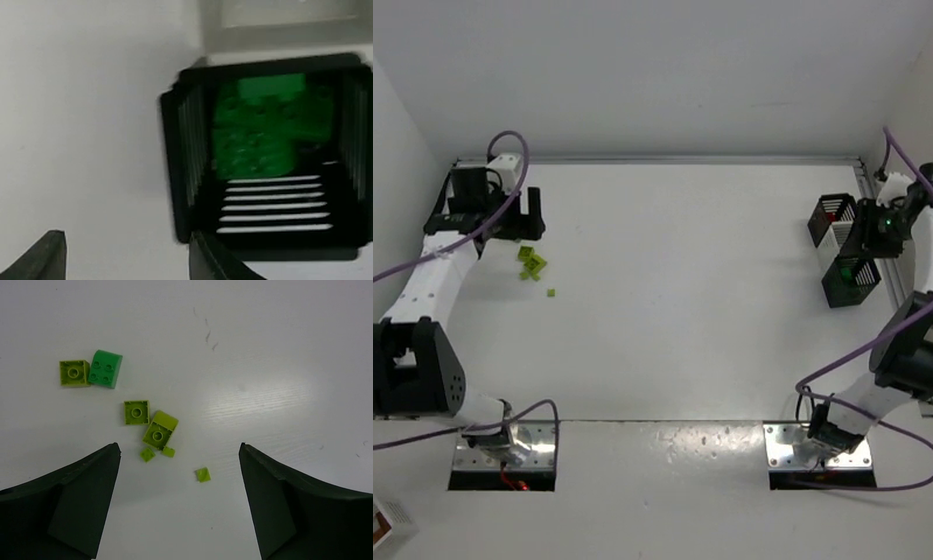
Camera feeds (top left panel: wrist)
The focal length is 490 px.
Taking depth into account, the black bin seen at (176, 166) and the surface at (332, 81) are 11.8 cm apart.
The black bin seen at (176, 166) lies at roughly 20.7 cm from the camera.
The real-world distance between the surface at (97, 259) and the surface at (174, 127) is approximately 18.4 cm.
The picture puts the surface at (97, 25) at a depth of 30.3 cm.
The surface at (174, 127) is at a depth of 20.3 cm.
